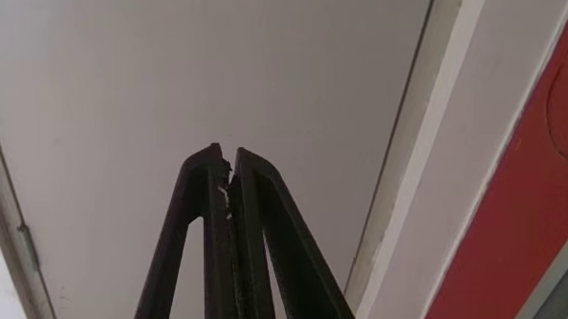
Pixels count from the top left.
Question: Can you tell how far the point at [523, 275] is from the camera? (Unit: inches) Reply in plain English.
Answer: 30.4 in, roughly.

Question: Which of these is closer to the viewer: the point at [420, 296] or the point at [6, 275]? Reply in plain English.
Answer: The point at [6, 275] is in front.

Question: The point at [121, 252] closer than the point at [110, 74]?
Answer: No

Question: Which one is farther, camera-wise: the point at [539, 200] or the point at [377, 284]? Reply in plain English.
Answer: I think the point at [377, 284].

